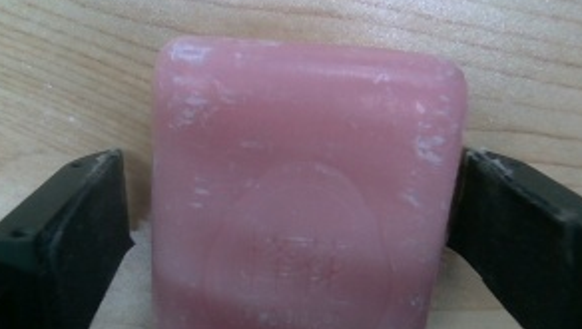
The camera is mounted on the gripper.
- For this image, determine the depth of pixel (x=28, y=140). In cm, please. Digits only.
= 9.0
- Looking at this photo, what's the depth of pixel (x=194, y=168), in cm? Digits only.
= 6.8
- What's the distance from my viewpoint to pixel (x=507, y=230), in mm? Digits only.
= 78
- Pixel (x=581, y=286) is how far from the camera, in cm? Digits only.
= 6.6
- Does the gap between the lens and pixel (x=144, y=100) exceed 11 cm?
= no
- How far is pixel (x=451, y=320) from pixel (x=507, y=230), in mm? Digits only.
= 43
